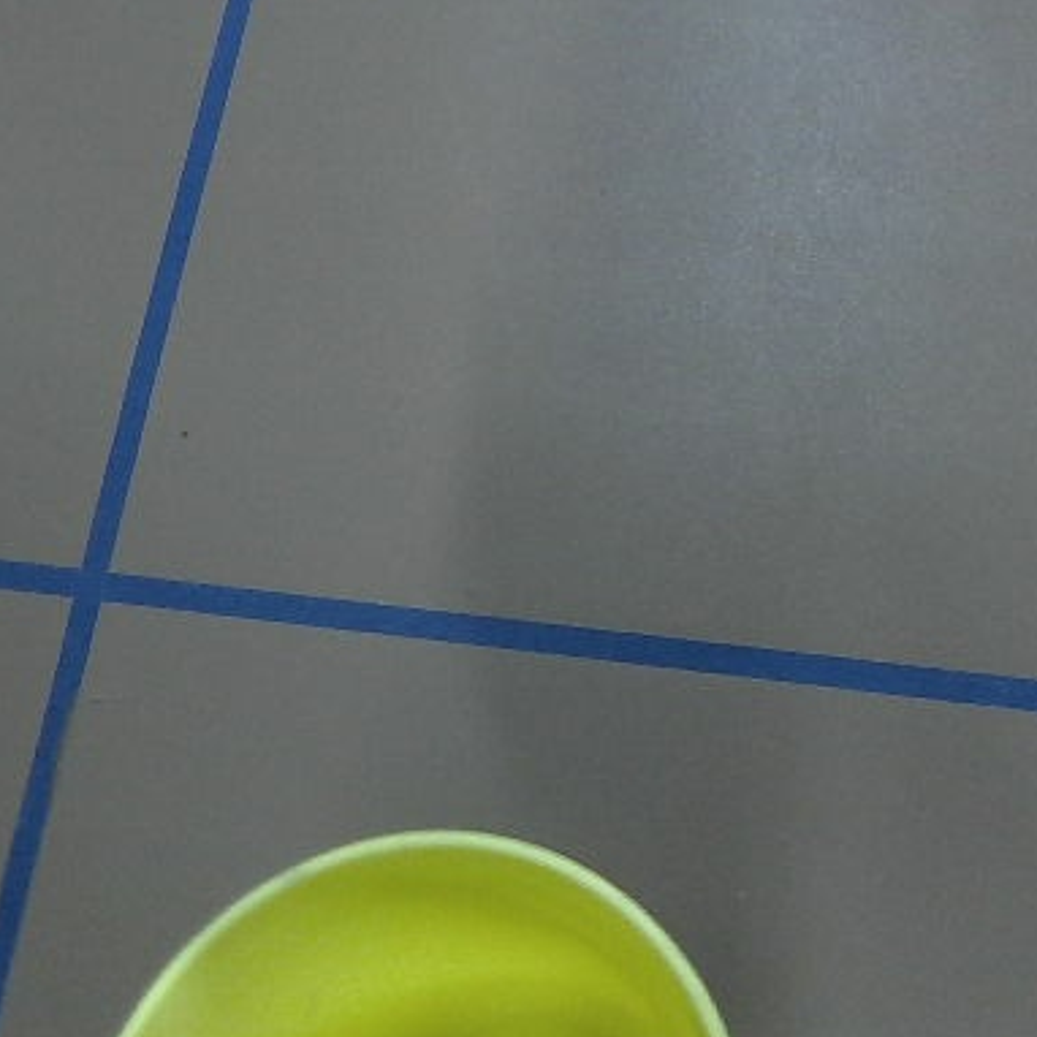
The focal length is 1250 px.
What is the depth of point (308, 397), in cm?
45.1
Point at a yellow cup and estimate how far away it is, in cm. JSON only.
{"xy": [408, 967], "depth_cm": 21.0}
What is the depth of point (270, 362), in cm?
45.6
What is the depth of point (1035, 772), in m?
0.395
